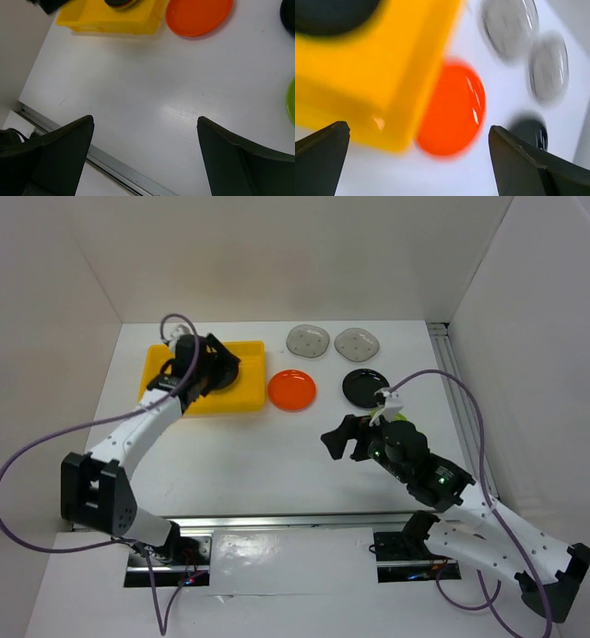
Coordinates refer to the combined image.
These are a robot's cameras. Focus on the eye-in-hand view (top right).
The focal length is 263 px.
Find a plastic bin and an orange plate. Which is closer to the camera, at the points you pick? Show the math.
Plastic bin: at (381, 64), depth ≈ 33.3 cm
Orange plate: at (454, 110), depth ≈ 41.7 cm
Comparison: 33.3 < 41.7
Closer to the camera: plastic bin
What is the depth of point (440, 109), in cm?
39.9
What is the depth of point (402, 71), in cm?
34.9
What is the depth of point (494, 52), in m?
0.468
